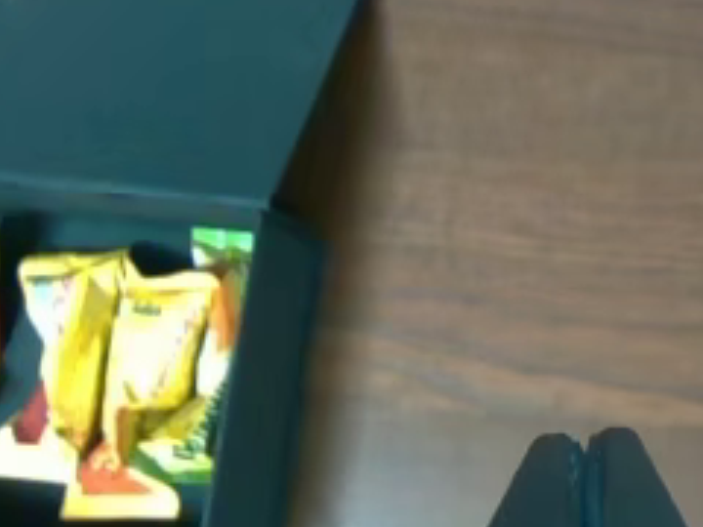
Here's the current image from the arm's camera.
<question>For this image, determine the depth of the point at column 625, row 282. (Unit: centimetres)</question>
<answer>About 46.6 centimetres.</answer>
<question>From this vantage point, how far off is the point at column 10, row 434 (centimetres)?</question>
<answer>About 50.8 centimetres.</answer>
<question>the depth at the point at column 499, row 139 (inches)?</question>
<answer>About 19.5 inches.</answer>
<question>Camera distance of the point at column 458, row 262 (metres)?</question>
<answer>About 0.491 metres.</answer>
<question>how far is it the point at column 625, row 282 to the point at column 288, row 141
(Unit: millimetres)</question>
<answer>About 178 millimetres.</answer>
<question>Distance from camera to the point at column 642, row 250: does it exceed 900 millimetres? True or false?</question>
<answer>False.</answer>
